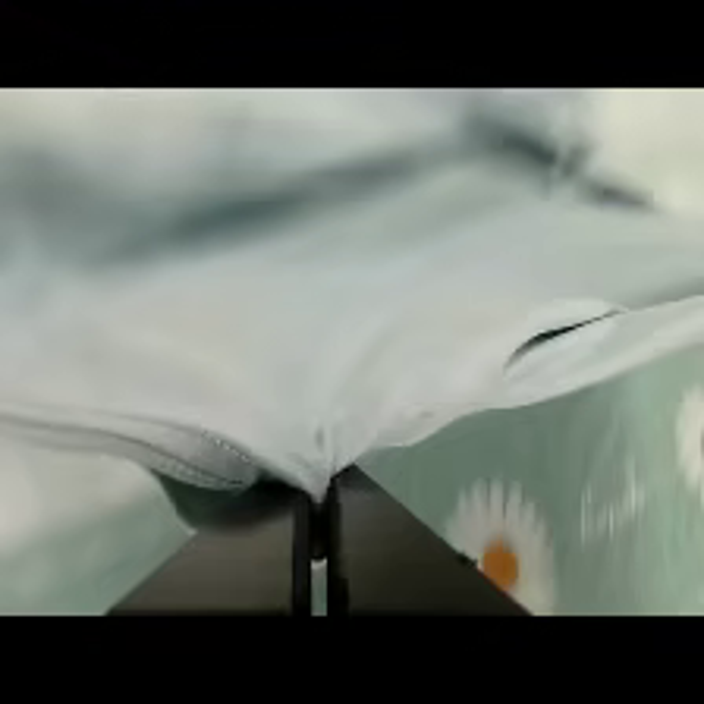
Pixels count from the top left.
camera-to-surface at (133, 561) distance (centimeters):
44.8
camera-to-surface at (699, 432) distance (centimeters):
75.4
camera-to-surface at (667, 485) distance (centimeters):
71.2
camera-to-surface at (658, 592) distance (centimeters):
67.3
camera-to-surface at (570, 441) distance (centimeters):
65.7
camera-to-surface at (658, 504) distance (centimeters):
69.9
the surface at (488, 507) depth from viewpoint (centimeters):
59.7
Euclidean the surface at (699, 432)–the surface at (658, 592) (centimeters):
17.6
